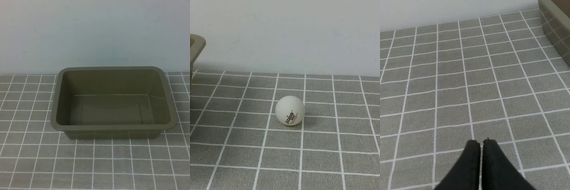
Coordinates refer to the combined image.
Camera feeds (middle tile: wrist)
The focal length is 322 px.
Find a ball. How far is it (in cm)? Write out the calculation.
Pixel: (290, 110)
Opposite edges: (274, 110), (305, 110)
Size in the image = 305 - 274 = 31 px
Real size: about 4.3 cm
Depth = focal length * real size / size in the image = 322 * 4.3 / 31 = 44.7 cm
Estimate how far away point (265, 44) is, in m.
0.570
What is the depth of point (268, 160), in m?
0.394
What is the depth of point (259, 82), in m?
0.557
